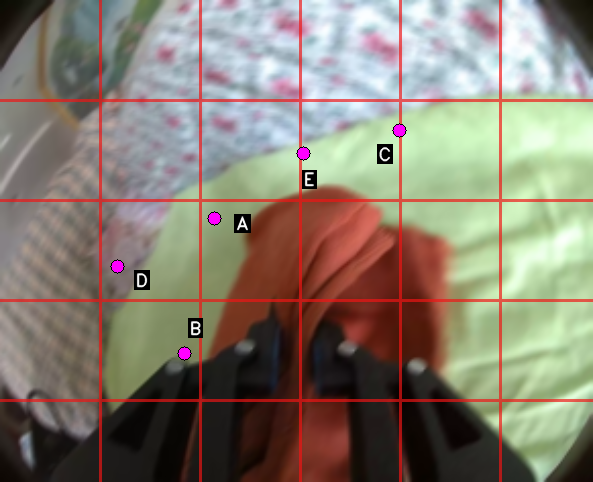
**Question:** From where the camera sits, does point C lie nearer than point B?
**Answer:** yes

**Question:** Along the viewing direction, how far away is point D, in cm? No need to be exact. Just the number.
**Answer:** 62

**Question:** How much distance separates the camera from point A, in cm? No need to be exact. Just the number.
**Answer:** 42

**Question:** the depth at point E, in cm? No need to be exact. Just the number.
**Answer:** 33

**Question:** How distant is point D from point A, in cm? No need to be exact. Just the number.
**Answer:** 51

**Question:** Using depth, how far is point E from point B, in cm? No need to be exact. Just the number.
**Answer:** 37

